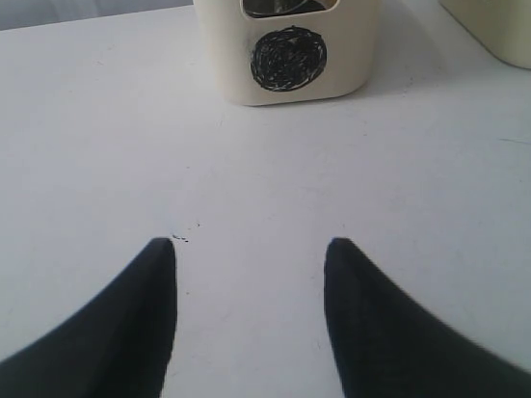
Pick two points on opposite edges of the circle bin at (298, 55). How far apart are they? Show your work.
Actual size ≈ 14.3 cm
Opposite edges: (199, 20), (377, 20)
Size in the image = 377 - 199 = 178 px
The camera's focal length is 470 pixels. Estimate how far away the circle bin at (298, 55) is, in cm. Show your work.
Distance from the camera = focal length * actual size / size in the image = 470 * 14.3 / 178 = 37.8 cm
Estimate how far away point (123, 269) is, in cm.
9.8
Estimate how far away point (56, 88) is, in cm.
52.2
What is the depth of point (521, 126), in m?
0.38
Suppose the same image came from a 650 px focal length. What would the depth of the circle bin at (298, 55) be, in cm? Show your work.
Distance from the camera = focal length * actual size / size in the image = 650 * 14.3 / 178 = 52.2 cm
